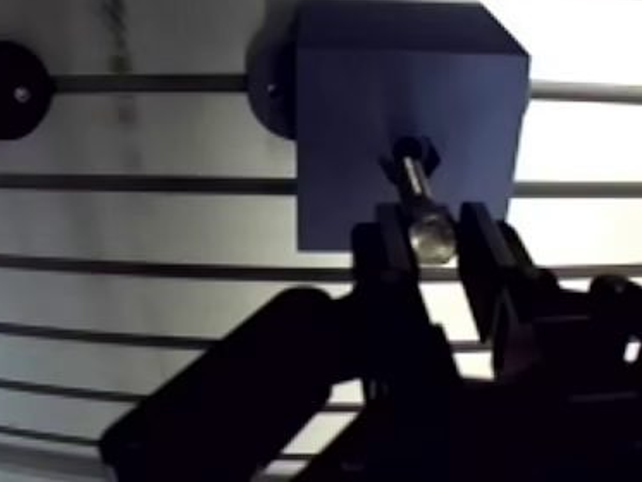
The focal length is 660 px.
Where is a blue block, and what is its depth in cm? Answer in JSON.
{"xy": [408, 67], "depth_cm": 20.3}
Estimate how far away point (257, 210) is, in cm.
30.9
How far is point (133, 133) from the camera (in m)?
0.290
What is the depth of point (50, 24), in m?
0.266
